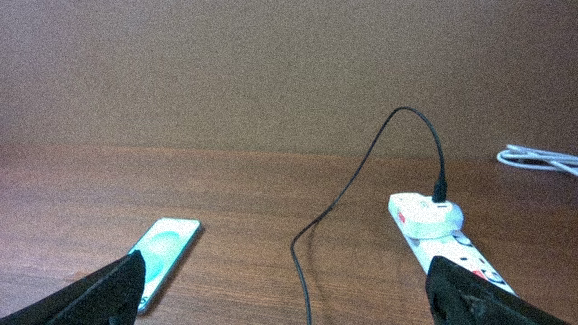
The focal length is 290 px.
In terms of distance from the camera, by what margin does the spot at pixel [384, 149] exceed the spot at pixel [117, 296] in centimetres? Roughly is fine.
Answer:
54 cm.
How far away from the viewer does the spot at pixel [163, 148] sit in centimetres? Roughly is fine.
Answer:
69 cm.
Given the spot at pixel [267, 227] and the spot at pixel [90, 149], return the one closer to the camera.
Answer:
The spot at pixel [267, 227].
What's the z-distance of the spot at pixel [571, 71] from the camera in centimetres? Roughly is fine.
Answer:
51 cm.
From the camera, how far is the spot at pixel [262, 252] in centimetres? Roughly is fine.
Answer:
37 cm.
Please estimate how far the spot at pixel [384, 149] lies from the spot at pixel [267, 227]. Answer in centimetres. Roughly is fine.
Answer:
34 cm.
